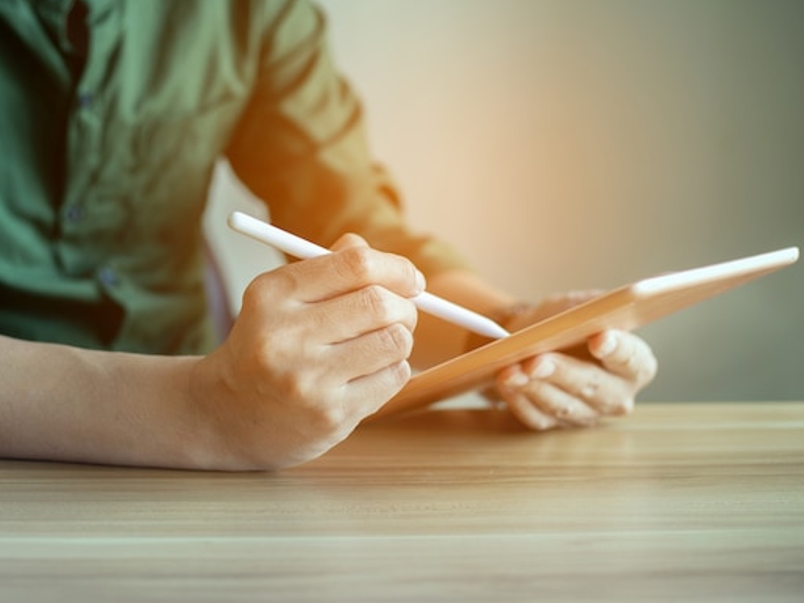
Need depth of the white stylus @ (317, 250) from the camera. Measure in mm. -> Around 778 mm.
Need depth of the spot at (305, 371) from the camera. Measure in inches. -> Around 29.8 in.
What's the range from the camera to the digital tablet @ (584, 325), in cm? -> Around 81.3 cm.
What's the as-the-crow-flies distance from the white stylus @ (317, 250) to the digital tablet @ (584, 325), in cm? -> Around 14.7 cm.
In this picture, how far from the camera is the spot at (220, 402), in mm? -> Around 788 mm.
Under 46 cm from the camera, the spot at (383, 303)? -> No.
